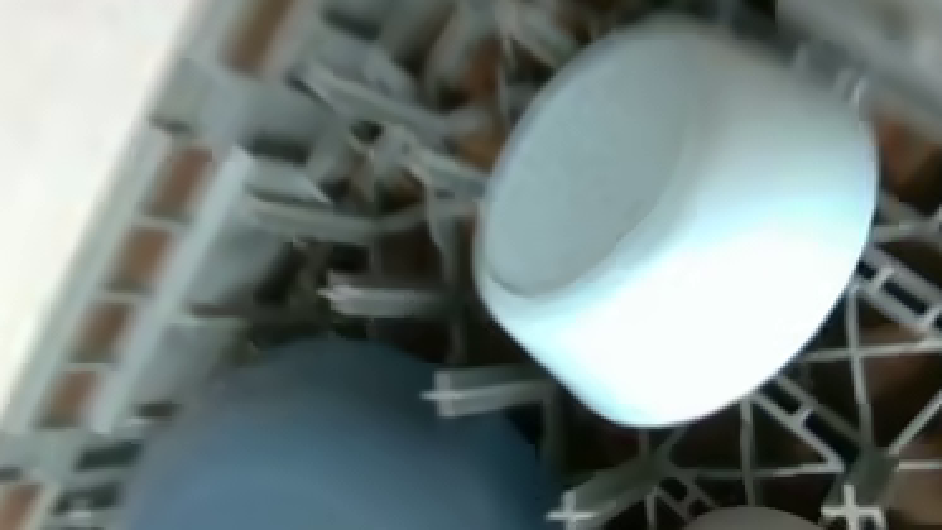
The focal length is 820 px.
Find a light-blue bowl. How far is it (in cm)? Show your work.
Location: (673, 208)
Opposite edges: (570, 392), (770, 56)
Apparent size = √((770 - 570)² + (392 - 56)²) = 391 px
Actual size ≈ 10.3 cm
Distance = focal length · actual size / apparent size = 820 · 10.3 / 391 = 21.6 cm
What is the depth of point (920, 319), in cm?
25.5
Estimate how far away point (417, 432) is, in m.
0.262
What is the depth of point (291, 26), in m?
0.325
